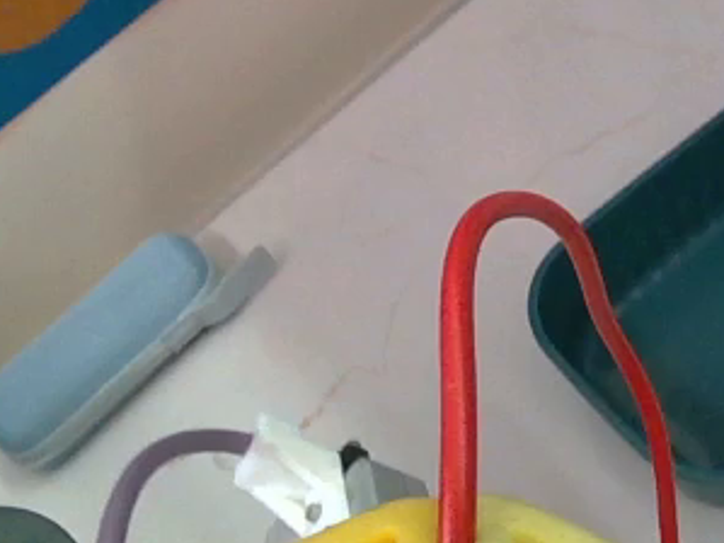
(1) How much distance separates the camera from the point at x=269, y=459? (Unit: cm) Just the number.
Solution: 30.3
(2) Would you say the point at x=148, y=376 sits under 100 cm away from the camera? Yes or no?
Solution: Yes.
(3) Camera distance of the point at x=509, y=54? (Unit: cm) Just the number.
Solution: 68.6
